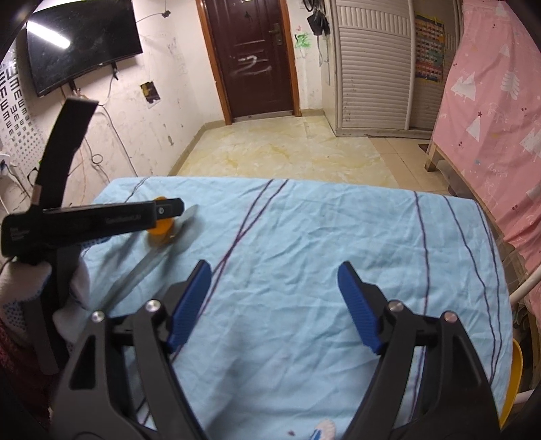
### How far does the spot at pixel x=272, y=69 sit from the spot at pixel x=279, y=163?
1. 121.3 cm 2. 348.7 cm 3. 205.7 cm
1

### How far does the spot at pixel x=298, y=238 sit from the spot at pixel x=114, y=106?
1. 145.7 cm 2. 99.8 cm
1

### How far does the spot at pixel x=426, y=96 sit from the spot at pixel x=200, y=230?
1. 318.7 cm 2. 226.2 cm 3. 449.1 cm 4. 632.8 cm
2

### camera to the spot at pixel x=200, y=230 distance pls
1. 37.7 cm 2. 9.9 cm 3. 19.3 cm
3

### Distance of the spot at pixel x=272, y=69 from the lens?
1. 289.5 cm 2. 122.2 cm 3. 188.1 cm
3

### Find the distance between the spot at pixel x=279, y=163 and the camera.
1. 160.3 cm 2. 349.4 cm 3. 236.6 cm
1

